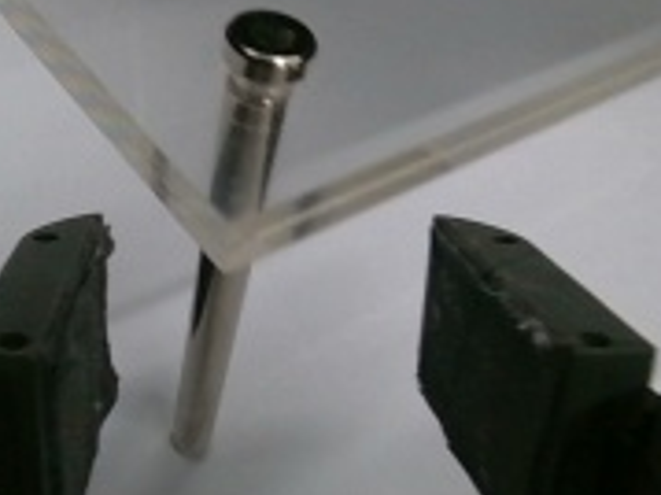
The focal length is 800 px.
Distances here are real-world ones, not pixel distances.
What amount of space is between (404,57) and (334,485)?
102 millimetres

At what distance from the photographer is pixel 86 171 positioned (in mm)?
138

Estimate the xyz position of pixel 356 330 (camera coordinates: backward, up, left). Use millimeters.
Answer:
(-141, -15, -4)

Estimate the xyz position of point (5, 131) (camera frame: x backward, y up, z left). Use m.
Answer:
(-0.136, 0.021, 0.058)

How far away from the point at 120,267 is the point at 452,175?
0.244 feet

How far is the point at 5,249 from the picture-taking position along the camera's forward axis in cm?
12.4

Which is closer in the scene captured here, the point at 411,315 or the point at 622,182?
the point at 411,315

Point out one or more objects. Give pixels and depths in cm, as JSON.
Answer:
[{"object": "panel", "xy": [467, 5], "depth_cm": 20.6}, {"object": "pin", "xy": [212, 330], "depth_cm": 9.8}]

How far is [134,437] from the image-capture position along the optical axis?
0.116 metres

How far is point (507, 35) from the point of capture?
206 millimetres

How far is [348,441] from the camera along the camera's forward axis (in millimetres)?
129

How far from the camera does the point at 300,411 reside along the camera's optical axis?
12.9cm

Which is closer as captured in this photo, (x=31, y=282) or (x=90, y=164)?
(x=31, y=282)

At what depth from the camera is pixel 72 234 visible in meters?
0.089

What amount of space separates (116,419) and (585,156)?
0.406ft

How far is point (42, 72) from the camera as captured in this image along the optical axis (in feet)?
0.480

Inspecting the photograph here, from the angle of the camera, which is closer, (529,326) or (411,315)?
(529,326)
